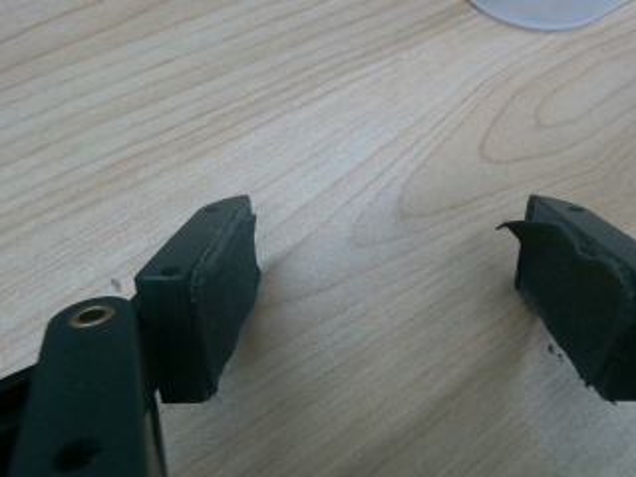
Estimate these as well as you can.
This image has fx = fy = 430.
[request] How much further away from here is point 169,140 than point 201,255? Answer in centimeters. Roughly is fine.
[reply] 6 centimetres
[request] How much further away from here is point 472,72 than point 517,364? Answer in centimeters. Roughly is fine.
[reply] 4 centimetres
[request] Where along the depth axis is point 599,138, counting from the camera? Answer in centimeters. Roughly is fine.
[reply] 12 centimetres
[request] please estimate depth for point 14,106
Answer in centimeters. Roughly is fine.
[reply] 14 centimetres
[request] Determine whether point 358,110 is located at a distance greater than 6 centimetres from the camera. True or false?
[reply] True
[request] Find the real distance, not the image one, between point 169,140 and point 472,72. Answer in centimeters. Roughly is fine.
[reply] 10 centimetres
[request] Between point 201,255 and point 599,138, what's the distance? Answer in centimeters. Roughly is fine.
[reply] 12 centimetres
